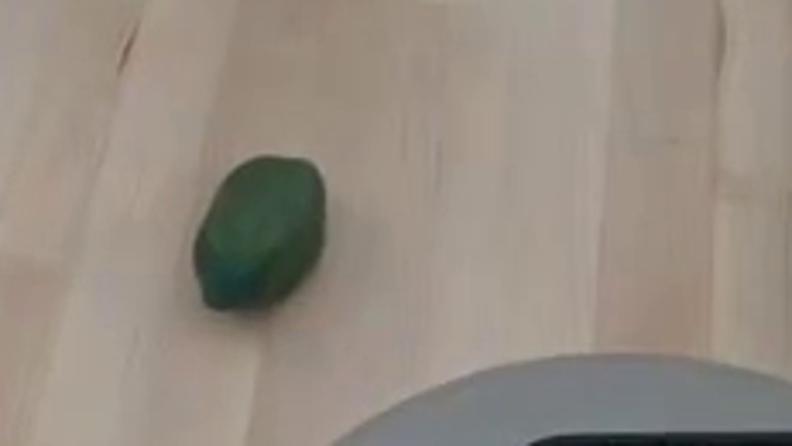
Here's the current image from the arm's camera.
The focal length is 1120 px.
is the avocado narrow enough for a gripper opening of 2 cm?
Answer:
no
which direction does the avocado have to move sideways to be centered in the pic?
Answer:
right
